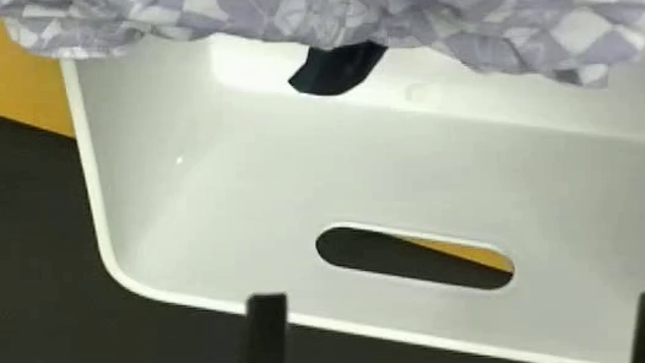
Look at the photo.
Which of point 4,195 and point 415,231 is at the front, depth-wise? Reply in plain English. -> That would be point 415,231.
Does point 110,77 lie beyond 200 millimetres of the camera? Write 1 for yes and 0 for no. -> 1
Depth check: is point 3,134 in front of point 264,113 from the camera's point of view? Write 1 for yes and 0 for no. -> 0
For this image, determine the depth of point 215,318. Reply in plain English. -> Roughly 543 millimetres.
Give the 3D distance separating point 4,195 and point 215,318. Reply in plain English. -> Approximately 159 millimetres.
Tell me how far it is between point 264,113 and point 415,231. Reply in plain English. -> About 109 millimetres.
